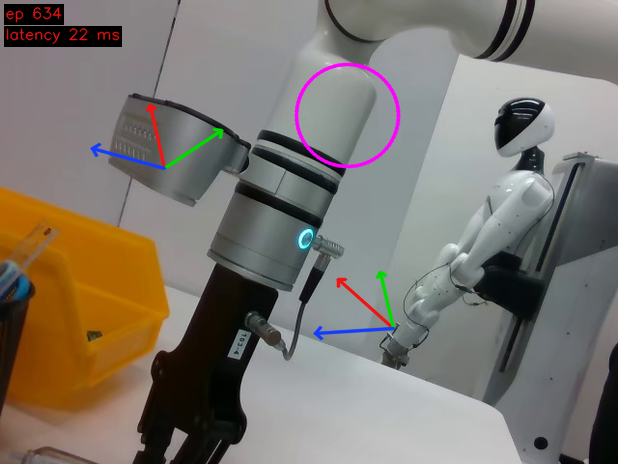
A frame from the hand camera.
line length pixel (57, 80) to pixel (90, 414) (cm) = 43.0
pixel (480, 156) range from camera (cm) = 255.5
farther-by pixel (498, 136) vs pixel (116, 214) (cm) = 119.8
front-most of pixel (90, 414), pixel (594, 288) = pixel (90, 414)
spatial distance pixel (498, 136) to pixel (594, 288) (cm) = 60.1
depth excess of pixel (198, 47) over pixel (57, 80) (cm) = 14.9
